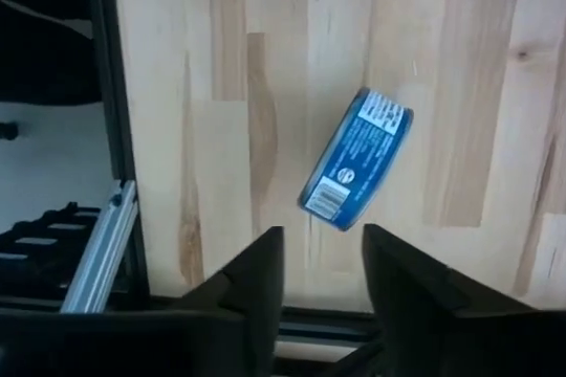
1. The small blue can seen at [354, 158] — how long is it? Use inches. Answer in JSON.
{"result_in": 3.0}
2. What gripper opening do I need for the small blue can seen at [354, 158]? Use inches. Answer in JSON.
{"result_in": 1.3}
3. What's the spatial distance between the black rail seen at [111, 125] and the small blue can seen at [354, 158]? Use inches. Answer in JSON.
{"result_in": 8.1}
